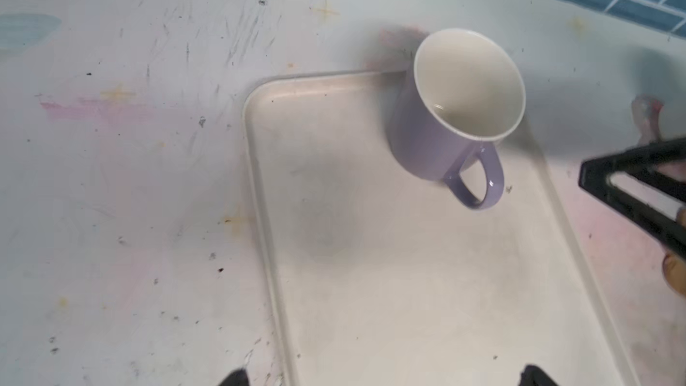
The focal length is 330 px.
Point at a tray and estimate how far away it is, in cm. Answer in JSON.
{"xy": [425, 294], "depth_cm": 26.2}
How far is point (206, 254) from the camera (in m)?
0.238
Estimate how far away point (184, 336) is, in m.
0.219
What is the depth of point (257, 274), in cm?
24.1
